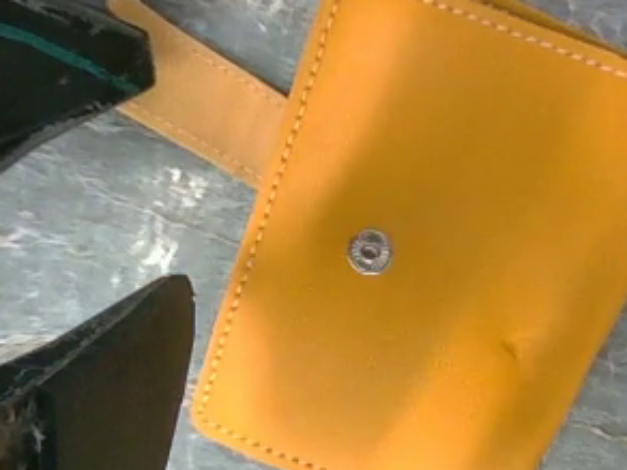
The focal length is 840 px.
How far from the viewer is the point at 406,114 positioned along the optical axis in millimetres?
161

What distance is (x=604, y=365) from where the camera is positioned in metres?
0.183

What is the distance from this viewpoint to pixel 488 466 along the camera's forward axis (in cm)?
17.5

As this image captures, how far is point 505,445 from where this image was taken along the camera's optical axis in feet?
0.567

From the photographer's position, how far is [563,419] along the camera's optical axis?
6.80 inches

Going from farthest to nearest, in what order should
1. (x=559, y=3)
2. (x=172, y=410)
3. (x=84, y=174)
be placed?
(x=84, y=174)
(x=559, y=3)
(x=172, y=410)

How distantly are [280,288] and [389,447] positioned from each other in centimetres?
4.1

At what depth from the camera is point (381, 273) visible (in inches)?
6.67

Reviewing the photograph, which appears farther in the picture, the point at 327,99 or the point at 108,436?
the point at 327,99

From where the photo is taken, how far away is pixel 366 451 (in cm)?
18.0

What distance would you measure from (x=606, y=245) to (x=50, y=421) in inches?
4.18

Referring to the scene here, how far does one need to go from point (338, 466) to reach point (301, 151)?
68mm

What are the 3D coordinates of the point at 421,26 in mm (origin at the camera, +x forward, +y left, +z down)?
(156, -21, -39)

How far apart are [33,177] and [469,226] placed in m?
0.102

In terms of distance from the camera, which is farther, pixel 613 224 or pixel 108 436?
pixel 613 224

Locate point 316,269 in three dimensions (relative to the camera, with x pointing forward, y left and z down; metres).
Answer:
(0.172, -0.001, 0.007)

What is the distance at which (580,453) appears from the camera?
0.620ft

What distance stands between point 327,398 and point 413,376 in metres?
0.019

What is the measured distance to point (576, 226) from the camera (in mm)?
160

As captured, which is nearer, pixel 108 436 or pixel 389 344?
pixel 108 436

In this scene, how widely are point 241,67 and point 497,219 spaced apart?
65 mm

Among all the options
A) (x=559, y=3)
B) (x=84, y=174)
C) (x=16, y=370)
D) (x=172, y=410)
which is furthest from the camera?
(x=84, y=174)

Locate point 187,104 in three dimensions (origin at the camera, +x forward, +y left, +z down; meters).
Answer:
(0.188, 0.027, -0.029)
